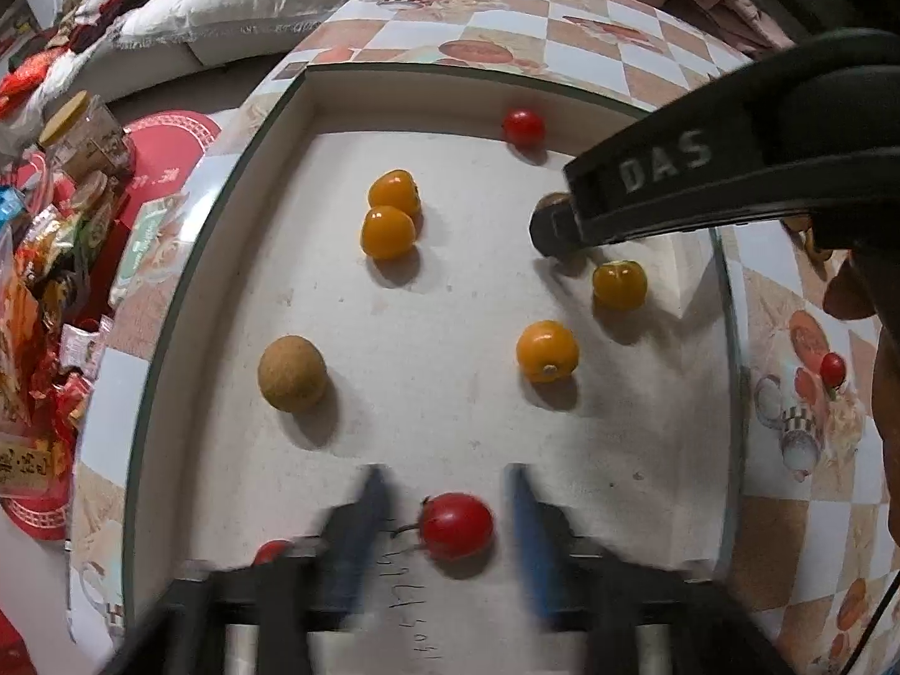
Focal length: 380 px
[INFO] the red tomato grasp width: 24 mm.
